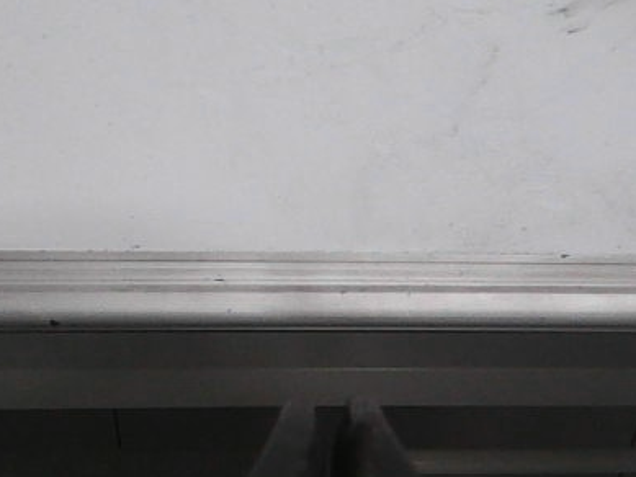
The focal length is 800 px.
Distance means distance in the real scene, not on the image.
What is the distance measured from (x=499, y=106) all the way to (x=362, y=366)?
0.265 feet

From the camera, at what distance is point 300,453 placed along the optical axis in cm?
9.4

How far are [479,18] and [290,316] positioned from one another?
98 mm

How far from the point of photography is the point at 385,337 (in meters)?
0.214

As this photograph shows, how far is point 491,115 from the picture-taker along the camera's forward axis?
8.75 inches

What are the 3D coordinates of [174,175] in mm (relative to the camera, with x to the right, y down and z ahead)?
(-38, -17, 216)

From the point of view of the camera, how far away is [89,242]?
214 mm

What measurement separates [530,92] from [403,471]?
15.6cm

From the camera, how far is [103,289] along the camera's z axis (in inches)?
8.20

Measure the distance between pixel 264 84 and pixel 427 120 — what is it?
1.81 inches

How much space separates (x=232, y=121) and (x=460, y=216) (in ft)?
0.220

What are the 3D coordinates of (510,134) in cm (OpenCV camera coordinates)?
(5.3, -2.9, 22.2)

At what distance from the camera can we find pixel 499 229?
0.220 meters

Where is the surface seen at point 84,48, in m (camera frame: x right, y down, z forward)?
(-0.062, -0.051, 0.216)

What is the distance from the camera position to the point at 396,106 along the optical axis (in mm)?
221

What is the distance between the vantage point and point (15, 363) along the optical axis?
209 mm

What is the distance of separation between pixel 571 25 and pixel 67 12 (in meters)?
0.138

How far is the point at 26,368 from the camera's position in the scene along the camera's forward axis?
0.209m
